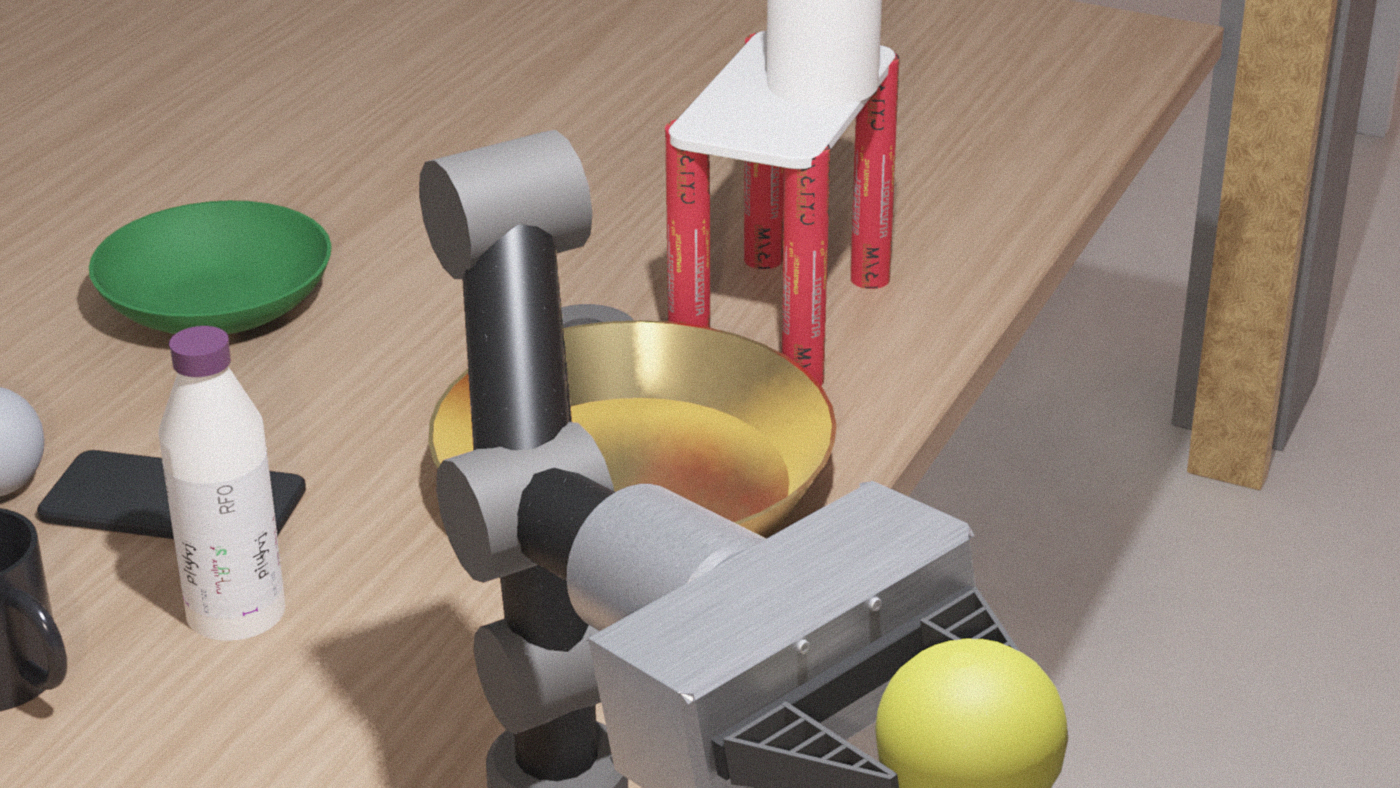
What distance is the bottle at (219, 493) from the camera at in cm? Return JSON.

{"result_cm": 125}

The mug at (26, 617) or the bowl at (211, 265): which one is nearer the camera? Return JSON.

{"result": "mug"}

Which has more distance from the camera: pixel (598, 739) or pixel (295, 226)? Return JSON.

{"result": "pixel (295, 226)"}

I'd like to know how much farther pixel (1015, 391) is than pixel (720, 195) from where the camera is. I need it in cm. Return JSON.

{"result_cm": 128}

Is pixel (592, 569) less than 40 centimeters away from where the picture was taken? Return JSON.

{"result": false}

